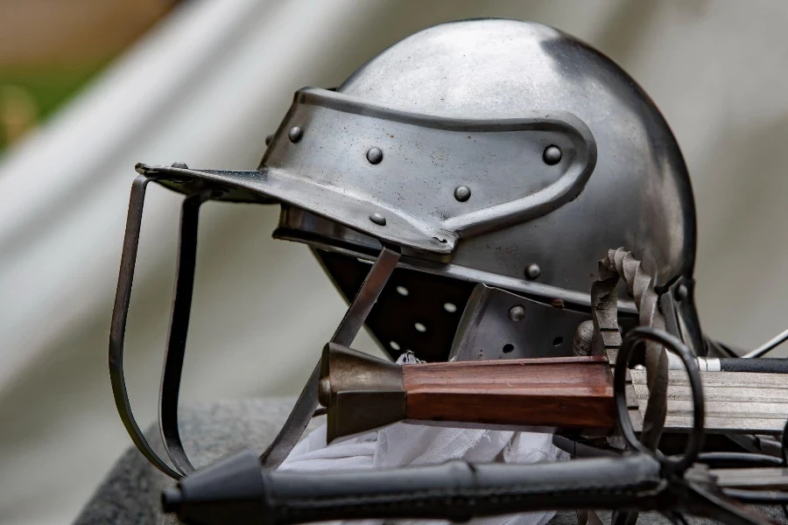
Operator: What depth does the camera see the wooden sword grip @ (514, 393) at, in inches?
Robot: 27.6 inches.
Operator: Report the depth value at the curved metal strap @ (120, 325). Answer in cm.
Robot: 77.7 centimeters.
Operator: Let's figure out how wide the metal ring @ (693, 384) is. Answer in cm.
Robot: 4.0 centimeters.
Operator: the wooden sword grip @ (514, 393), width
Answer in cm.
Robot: 3.4 centimeters.
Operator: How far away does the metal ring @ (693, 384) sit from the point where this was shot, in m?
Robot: 0.599 meters.
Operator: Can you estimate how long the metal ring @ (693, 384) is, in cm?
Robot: 6.8 centimeters.
